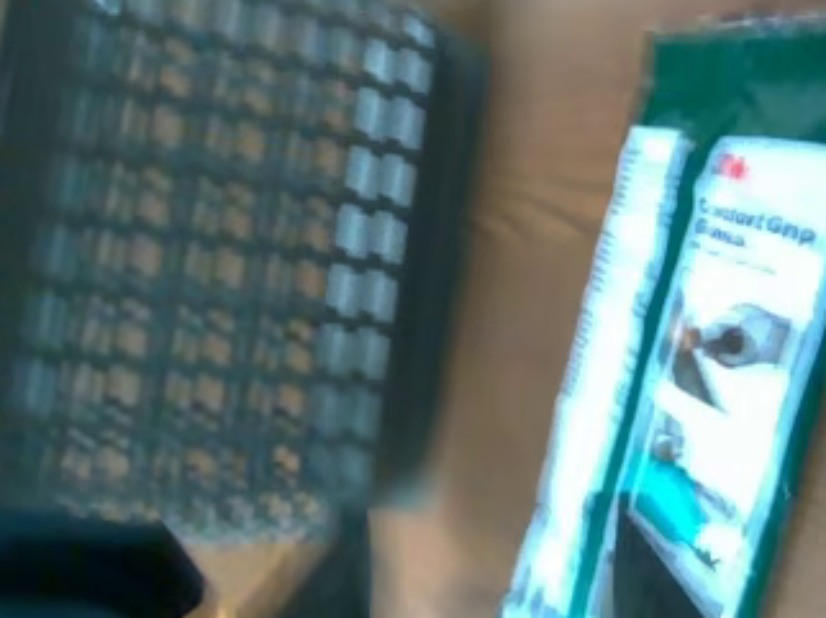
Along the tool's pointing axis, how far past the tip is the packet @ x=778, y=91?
About 20.0 centimetres, forward only.

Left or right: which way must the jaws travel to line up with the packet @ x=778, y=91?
Should be right.

